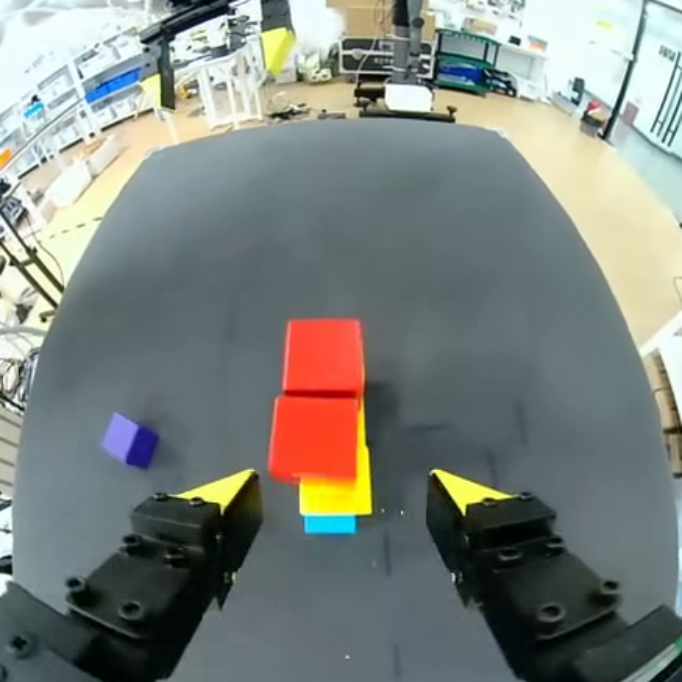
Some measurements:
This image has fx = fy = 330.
For grasp planning: is the width of the red cube at x=322, y=367 less than 2 inches? Yes or no?
Yes
In this wrist-camera image, is the red cube at x=322, y=367 closer to the camera than the small purple cube at x=131, y=442 or farther from it?
closer
relative to the red cube at x=322, y=367, is the small purple cube at x=131, y=442 left or right in the picture?
left
